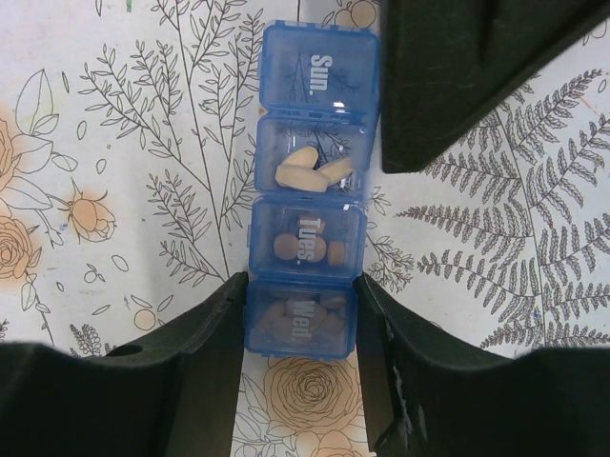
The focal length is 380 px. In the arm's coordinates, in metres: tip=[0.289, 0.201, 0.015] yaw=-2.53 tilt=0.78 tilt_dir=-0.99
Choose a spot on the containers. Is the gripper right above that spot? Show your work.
Containers: pixel (310, 190)
Going straight down, the gripper lands at: (301, 280)
Error right in the picture ~ 0.002 m
Error up in the picture ~ 0.035 m
Picture right, in the arm's axes = (cos(yaw), sin(yaw)) = (cos(-2.53), sin(-2.53)) = (-0.819, -0.574)
Picture up, in the arm's axes = (-sin(yaw), cos(yaw)) = (0.574, -0.819)
Move = error right * picture right + error up * picture up = 0.002 * (-0.819, -0.574) + 0.035 * (0.574, -0.819) = (0.018, -0.030) m
New position = tip + move = (0.289, 0.201) + (0.018, -0.030) = (0.307, 0.171) m
Length of the move = sqrt(0.018**2 + (-0.030)**2) = 0.035 m
Lined up (within 0.02 m)? 0.035 >= 0.02, so no
